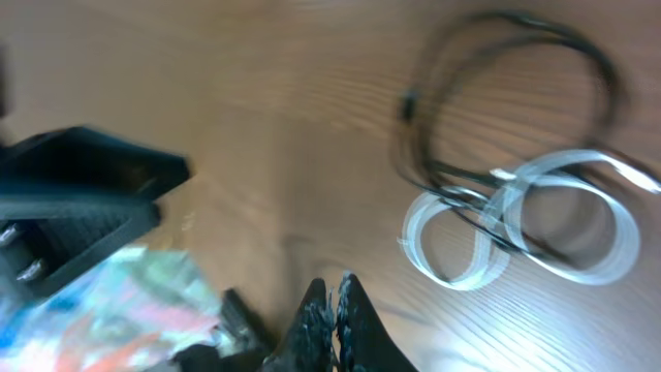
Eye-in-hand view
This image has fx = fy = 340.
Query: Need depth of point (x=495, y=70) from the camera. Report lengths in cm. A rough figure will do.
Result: 33 centimetres.
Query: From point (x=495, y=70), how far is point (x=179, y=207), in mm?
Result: 921 millimetres.
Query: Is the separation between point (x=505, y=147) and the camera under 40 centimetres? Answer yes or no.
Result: Yes.
